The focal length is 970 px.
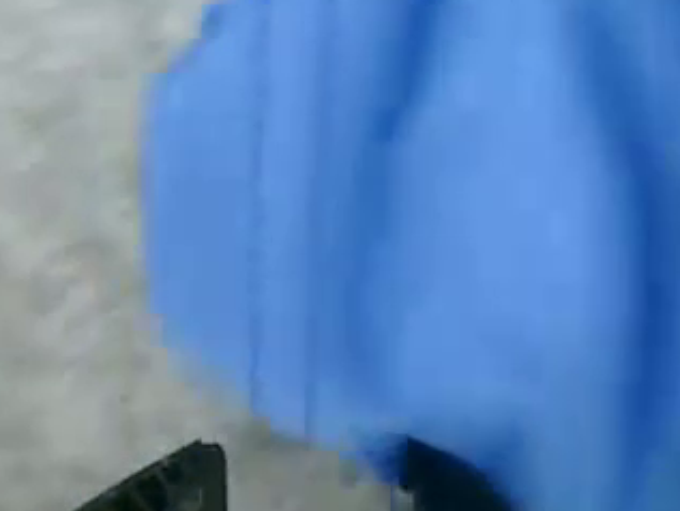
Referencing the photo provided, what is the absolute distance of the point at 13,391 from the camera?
4.75 inches

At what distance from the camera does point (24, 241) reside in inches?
4.46

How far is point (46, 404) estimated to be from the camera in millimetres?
122

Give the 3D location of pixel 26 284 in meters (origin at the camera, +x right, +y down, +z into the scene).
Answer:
(-0.038, 0.003, 0.115)

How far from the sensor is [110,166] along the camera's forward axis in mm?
111

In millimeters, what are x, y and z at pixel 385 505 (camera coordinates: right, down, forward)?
(6, 34, 132)

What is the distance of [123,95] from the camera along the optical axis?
108 mm

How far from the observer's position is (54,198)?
0.112 metres

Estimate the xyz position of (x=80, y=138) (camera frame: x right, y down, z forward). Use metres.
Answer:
(-0.029, -0.013, 0.109)

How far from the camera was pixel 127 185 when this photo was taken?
11.2 centimetres

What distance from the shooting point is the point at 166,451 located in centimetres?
12.6

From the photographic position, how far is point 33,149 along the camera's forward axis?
10.9 cm
